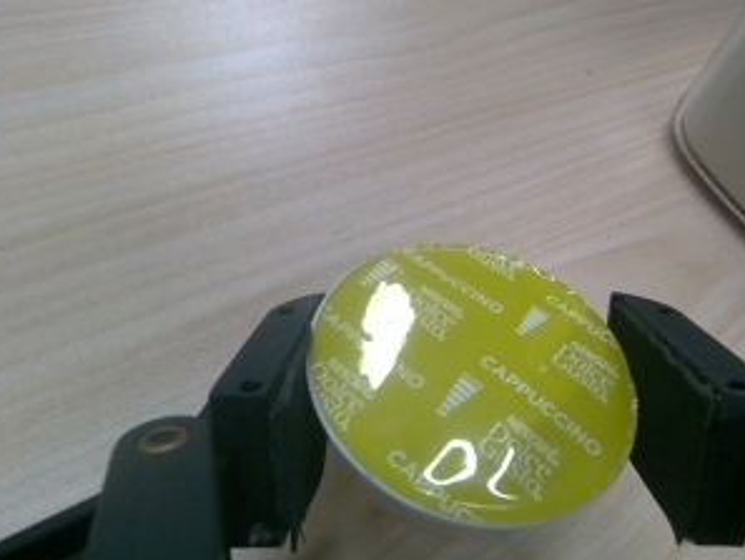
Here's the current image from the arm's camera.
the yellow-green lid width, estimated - 4.8 cm.
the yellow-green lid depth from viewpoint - 7.9 cm.
